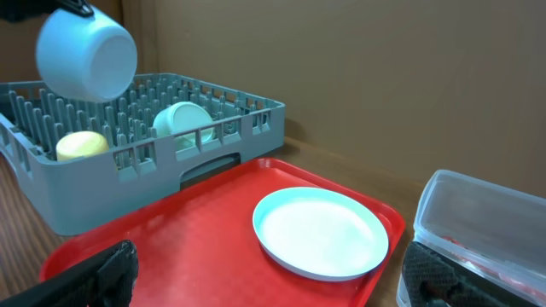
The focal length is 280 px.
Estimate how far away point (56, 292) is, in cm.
6.1
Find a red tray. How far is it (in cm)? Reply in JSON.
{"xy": [207, 268], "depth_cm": 32.0}
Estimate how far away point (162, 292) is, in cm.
28.7
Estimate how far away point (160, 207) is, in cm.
40.4
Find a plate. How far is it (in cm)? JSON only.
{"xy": [321, 234], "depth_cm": 38.9}
